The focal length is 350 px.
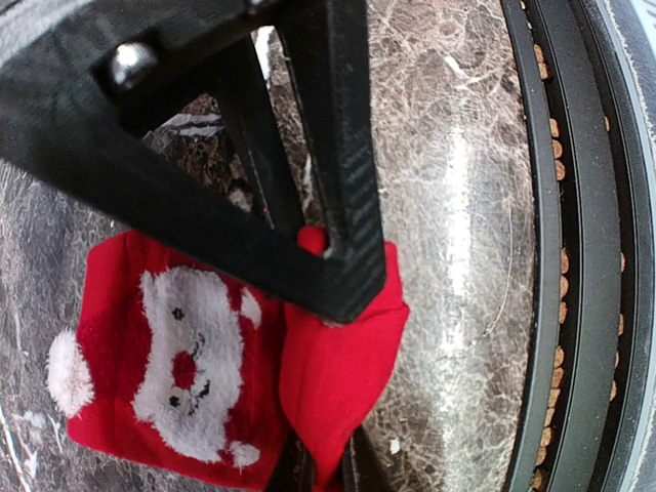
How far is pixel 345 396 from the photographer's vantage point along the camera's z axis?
0.074 meters

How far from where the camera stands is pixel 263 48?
120mm

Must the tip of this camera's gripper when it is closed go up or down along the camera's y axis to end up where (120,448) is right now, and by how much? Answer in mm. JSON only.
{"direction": "down", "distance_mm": 19}

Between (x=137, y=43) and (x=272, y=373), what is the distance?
0.292ft

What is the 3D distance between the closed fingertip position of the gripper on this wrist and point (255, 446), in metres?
0.024

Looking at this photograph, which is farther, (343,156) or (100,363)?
(100,363)

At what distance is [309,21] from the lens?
0.161 feet

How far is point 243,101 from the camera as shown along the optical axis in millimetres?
80

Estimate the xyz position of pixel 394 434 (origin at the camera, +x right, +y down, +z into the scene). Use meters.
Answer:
(0.023, 0.058, 0.098)

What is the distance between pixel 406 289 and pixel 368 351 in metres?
0.032

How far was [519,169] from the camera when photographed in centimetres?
10.5

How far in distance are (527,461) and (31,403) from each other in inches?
8.03

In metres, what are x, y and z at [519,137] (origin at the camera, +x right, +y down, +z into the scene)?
(0.070, -0.039, 0.106)

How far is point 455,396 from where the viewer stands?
0.321 feet

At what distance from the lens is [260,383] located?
0.322 feet

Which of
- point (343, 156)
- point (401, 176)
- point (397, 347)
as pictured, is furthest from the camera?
point (401, 176)

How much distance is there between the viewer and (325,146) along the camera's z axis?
0.198 feet

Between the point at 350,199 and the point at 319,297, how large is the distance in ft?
0.066

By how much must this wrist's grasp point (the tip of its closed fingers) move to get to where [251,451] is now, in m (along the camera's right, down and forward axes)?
(-0.023, 0.011, 0.005)

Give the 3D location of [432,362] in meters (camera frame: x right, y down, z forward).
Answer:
(0.034, 0.035, 0.100)

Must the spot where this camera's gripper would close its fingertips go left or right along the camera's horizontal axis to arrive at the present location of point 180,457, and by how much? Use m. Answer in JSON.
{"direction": "left", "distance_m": 0.048}

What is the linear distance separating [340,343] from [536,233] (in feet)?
0.251

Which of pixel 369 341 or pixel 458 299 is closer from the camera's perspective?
pixel 369 341

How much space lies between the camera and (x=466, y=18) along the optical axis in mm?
114

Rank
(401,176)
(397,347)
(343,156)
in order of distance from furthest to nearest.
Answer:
(401,176) → (397,347) → (343,156)

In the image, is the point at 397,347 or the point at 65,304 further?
the point at 65,304

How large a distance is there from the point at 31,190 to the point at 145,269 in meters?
0.086
